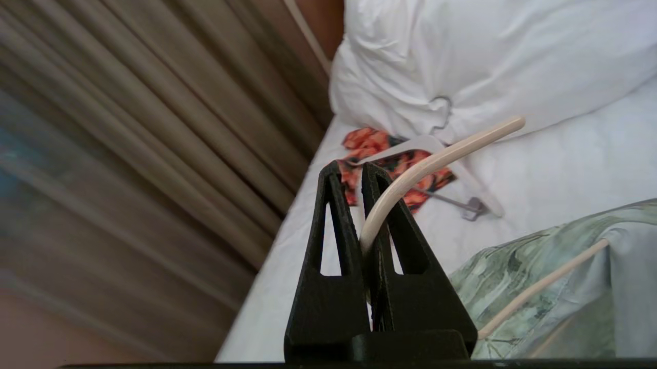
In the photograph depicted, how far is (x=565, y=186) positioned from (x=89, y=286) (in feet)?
4.842

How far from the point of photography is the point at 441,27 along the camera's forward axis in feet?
2.365

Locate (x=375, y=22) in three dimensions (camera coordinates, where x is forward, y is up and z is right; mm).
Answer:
(803, 401, 112)

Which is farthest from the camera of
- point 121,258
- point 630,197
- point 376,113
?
point 121,258

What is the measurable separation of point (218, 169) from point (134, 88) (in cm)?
45.9

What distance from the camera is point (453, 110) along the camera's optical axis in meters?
0.760

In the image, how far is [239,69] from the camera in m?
1.695

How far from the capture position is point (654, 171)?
1.757 ft

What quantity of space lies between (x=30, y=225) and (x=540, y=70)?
60.17 inches

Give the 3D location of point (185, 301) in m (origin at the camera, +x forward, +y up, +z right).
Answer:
(1.402, -0.501, -0.625)

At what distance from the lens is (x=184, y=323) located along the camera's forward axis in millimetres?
1388

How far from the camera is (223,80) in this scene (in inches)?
62.54

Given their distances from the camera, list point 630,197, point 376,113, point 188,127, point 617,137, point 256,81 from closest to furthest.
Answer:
point 630,197, point 617,137, point 376,113, point 188,127, point 256,81

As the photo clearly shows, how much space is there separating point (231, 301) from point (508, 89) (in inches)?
55.93

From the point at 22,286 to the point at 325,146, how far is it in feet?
3.627

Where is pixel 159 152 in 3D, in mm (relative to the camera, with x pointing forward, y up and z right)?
(1317, 132, -687)

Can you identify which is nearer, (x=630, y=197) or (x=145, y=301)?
(x=630, y=197)

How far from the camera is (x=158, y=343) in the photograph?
51.36 inches

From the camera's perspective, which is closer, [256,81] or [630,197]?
[630,197]

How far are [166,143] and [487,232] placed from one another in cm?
126.3

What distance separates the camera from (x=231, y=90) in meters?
1.612

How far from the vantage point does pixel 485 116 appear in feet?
2.330

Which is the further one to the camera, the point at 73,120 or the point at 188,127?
the point at 188,127
